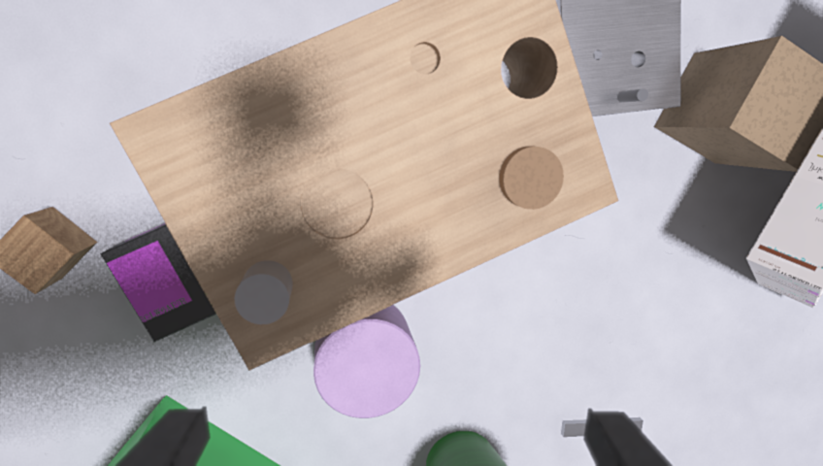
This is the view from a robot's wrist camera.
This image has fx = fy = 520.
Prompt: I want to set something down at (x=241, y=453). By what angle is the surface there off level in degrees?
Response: 90

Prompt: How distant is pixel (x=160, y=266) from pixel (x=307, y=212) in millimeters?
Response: 100

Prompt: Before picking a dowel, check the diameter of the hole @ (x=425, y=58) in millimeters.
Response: 15

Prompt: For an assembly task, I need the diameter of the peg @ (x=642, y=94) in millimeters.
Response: 7

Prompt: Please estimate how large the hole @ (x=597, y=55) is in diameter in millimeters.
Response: 6

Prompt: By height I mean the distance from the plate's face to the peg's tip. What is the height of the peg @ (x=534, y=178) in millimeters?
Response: 8

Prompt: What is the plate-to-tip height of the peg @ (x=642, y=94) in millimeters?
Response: 20

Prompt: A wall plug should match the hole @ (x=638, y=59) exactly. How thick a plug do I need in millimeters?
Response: 9

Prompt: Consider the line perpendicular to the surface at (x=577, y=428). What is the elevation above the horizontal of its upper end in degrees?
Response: 88

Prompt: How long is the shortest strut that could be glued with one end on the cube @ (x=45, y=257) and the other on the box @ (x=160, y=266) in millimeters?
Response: 10

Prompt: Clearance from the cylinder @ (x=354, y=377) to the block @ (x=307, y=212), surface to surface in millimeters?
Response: 8

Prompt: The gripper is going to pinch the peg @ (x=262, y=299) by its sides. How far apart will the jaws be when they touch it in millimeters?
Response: 24

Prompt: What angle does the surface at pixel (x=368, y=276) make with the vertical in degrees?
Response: 90

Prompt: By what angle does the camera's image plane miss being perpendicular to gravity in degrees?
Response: 15

